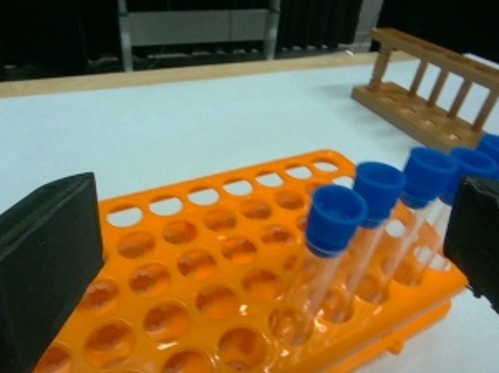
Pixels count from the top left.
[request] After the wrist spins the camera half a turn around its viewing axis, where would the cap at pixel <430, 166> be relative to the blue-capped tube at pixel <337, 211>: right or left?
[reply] Left.
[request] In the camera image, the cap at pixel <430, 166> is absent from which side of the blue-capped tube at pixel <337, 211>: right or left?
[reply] Left.
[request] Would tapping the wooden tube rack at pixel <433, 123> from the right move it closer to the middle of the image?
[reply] Yes.
